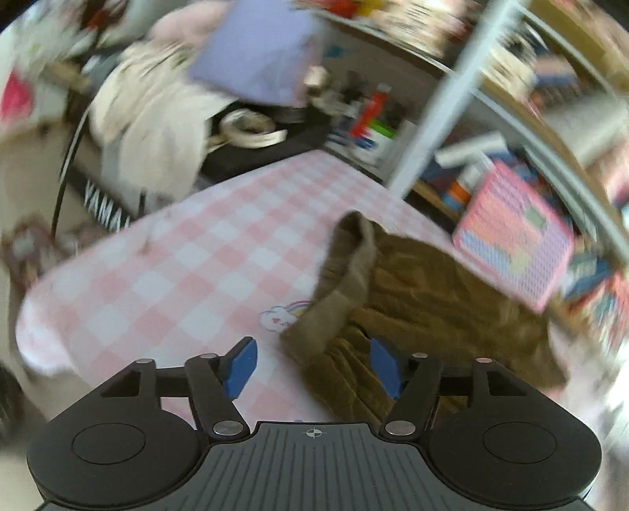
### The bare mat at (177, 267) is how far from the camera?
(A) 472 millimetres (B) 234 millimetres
B

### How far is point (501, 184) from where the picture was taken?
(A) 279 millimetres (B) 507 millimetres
B

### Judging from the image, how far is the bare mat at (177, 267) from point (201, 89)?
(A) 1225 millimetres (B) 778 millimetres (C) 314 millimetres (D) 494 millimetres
C

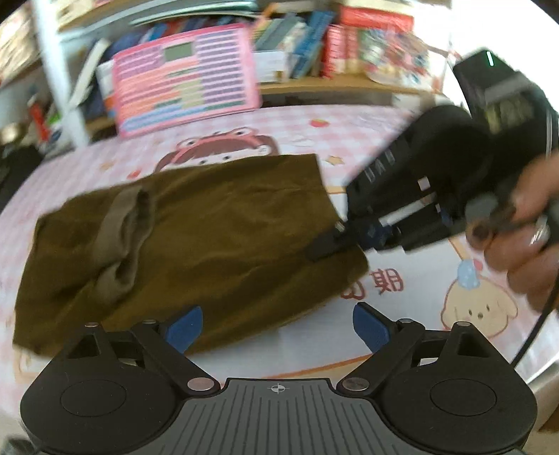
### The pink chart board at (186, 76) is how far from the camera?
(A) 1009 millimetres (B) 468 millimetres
B

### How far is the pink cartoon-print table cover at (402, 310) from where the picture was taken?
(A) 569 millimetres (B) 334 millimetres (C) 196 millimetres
C

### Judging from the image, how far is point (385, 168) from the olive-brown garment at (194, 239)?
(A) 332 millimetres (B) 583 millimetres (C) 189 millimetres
C

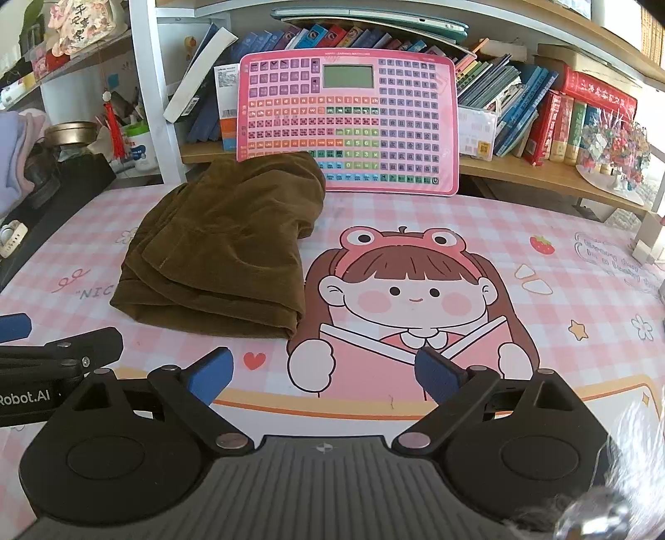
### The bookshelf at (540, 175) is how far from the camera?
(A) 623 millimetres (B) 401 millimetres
B

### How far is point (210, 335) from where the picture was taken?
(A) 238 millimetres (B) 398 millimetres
A

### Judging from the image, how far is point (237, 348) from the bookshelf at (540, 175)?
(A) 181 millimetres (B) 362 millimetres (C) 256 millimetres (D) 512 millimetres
D

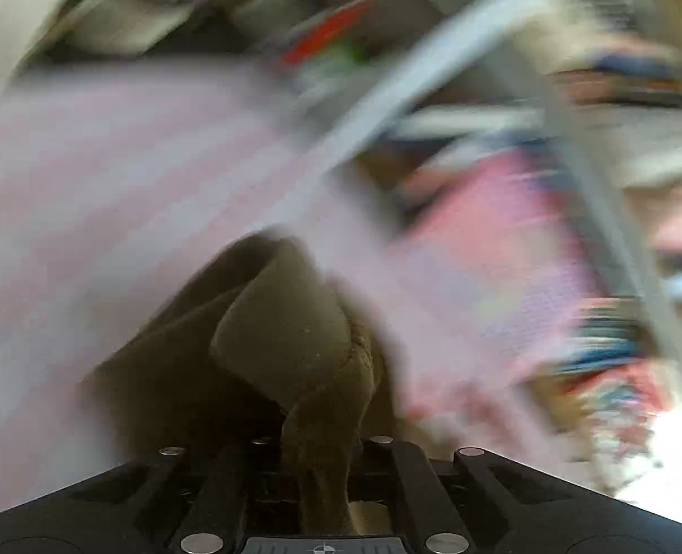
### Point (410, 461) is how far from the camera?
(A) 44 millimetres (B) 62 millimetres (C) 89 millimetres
C

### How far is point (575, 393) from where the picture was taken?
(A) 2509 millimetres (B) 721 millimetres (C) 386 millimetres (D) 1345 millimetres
B

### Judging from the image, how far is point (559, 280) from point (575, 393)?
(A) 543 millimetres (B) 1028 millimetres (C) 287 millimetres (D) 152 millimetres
C

